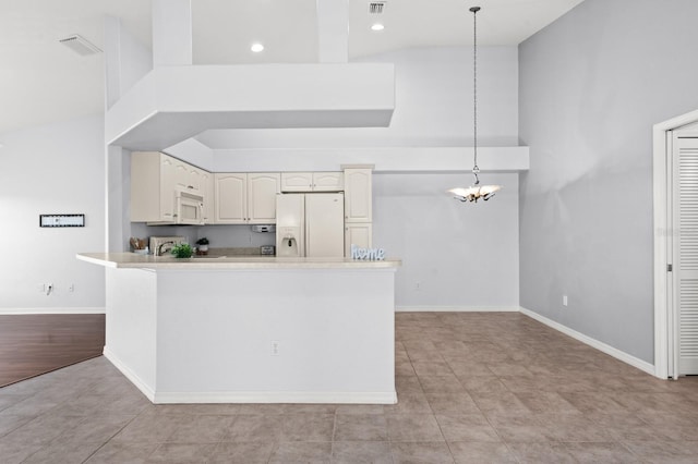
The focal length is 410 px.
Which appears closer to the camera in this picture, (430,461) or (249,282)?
(430,461)

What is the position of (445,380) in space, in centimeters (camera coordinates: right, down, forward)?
(82, 126, 349)

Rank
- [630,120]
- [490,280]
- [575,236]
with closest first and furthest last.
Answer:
1. [630,120]
2. [575,236]
3. [490,280]

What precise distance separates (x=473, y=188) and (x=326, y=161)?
2.20 m

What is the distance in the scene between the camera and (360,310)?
3.10 meters

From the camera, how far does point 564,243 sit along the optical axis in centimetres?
520

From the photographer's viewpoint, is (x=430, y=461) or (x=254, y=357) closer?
(x=430, y=461)

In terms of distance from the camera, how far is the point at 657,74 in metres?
3.62

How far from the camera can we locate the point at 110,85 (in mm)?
4297

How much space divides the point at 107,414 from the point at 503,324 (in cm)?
471

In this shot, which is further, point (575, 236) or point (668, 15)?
point (575, 236)

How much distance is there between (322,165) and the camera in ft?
20.0

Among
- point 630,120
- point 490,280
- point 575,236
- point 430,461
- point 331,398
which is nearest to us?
point 430,461

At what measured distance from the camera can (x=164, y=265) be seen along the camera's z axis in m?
3.03

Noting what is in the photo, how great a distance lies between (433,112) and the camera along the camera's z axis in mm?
6527

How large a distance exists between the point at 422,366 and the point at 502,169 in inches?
137

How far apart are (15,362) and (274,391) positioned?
2818 mm

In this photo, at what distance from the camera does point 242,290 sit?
3.12 metres

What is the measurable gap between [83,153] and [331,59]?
4.97 m

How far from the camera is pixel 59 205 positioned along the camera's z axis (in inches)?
243

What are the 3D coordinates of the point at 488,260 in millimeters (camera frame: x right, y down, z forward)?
(2219, 461, 6559)

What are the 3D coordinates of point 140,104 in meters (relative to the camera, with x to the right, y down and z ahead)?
(-1.70, -1.04, 3.34)

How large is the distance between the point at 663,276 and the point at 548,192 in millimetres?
2190
